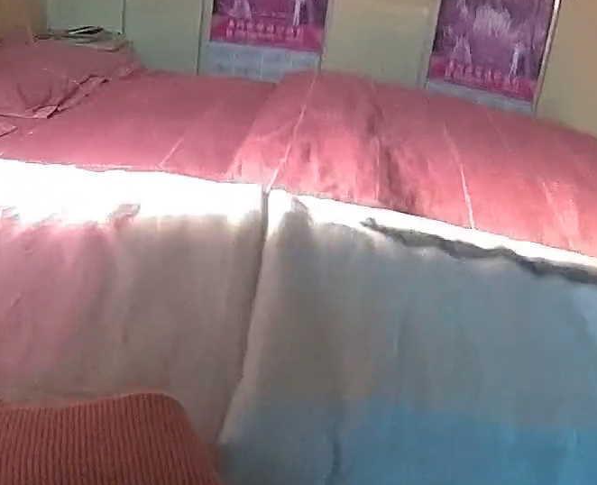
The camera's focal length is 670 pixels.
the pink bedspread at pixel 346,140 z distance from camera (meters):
1.14
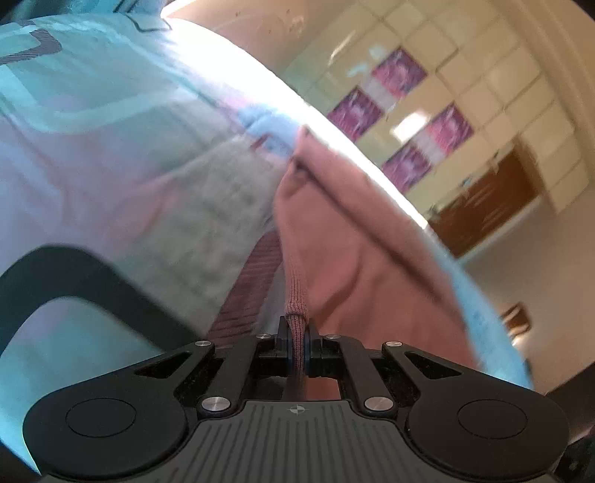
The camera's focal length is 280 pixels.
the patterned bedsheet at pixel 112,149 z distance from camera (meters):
0.16
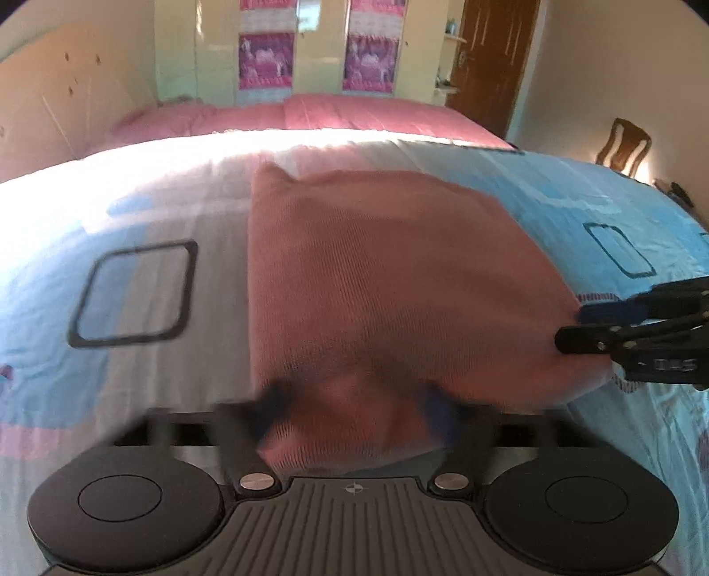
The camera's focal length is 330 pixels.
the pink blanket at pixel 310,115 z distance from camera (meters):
1.21
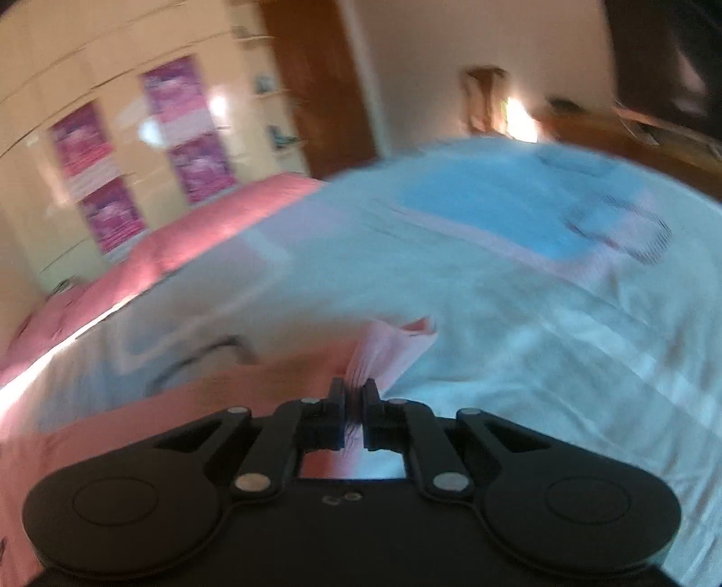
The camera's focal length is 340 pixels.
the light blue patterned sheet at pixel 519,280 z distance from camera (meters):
0.27
